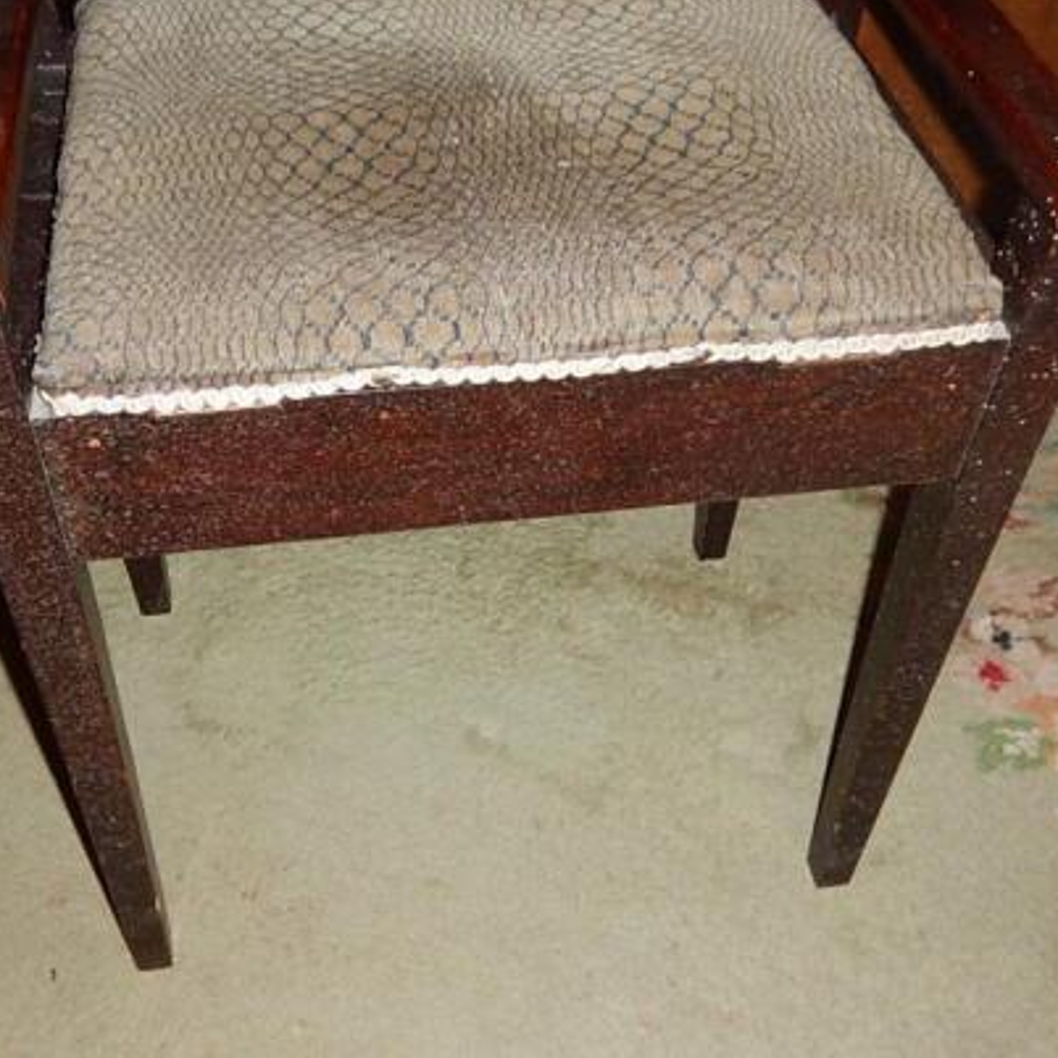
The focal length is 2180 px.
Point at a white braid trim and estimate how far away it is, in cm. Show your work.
Position in the image: (522, 369)
Edges: (32, 409), (1004, 330)
Size in pixels = sqrt((1004 - 32)^2 + (409 - 330)^2) = 975 px
Actual size: about 42.6 cm
Distance from the camera = focal length * actual size / size in pixels = 2180 * 42.6 / 975 = 95.2 cm
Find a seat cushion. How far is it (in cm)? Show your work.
Position in the image: (485, 188)
Edges: (59, 203), (927, 172)
Size in pixels = sqrt((927 - 59)^2 + (203 - 172)^2) = 869 px
Actual size: about 40.5 cm
Distance from the camera = focal length * actual size / size in pixels = 2180 * 40.5 / 869 = 101.6 cm
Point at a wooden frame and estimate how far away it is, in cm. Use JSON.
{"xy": [506, 430], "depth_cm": 99.5}
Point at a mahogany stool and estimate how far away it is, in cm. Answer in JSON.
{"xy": [485, 282], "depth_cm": 96.7}
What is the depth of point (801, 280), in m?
0.97
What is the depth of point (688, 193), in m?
1.01
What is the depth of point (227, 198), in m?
1.01
